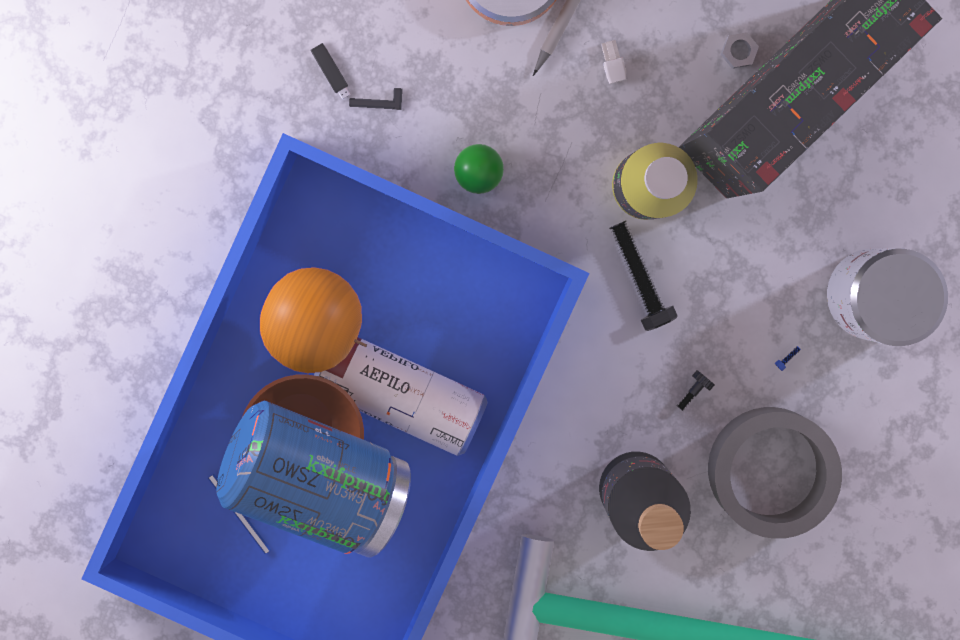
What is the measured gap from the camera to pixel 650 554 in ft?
5.275

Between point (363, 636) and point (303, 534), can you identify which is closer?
point (303, 534)

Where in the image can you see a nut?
(749, 44)

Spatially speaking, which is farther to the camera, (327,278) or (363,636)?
(363,636)

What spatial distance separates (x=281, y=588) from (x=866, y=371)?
50.7cm

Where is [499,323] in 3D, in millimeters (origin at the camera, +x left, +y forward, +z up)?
(-16, 1598, -3)

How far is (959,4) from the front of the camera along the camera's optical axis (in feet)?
5.221

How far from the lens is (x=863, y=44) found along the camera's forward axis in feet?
4.544

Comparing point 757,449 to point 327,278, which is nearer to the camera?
point 327,278

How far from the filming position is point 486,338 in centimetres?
159.8

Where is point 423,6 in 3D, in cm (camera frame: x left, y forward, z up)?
(4.6, 159.1, 25.3)

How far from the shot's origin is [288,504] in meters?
1.457

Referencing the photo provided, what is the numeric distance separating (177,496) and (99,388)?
0.108 metres

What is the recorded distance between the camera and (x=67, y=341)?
63.05 inches

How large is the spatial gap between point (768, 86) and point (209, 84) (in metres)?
0.470

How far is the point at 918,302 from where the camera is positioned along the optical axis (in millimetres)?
1490

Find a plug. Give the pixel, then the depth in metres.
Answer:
[613, 63], 1.582 metres

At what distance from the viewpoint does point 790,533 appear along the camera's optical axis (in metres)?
1.559

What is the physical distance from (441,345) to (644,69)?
27.7 cm
